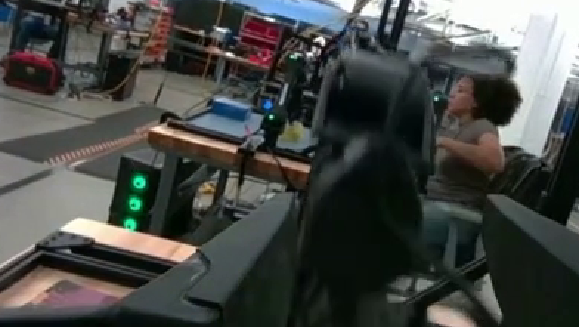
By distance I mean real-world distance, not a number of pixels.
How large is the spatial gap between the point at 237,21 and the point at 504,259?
5825mm

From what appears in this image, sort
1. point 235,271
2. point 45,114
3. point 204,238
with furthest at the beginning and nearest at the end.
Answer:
point 45,114
point 204,238
point 235,271

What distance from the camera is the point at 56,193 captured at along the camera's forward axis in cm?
327.2

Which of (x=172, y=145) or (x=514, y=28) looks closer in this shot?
(x=172, y=145)

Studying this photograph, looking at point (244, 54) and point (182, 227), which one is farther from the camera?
point (244, 54)

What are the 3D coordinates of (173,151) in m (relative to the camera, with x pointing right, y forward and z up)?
(-0.412, 1.814, 0.046)

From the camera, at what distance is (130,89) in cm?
590.9

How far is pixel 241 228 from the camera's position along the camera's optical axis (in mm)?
88

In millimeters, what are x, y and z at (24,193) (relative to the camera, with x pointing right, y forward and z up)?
(-1593, 3168, -172)

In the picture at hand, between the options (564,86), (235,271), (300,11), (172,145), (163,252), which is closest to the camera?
(235,271)

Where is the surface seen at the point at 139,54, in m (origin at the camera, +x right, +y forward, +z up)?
(-1.718, 5.785, 1.280)

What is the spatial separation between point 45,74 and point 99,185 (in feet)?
8.472

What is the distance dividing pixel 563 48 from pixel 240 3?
11.735 feet

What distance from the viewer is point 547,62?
446.8cm

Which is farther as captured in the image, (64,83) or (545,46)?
(64,83)

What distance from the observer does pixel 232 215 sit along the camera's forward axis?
8.574ft

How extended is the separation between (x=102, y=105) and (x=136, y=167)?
3.333 metres

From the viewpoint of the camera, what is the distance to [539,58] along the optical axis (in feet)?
14.777

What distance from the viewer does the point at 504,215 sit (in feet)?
0.301

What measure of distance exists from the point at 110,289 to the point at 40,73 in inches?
213.87

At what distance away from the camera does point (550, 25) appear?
4.423 meters

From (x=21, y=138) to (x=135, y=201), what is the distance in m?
2.026

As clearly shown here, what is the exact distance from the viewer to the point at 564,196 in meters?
0.667
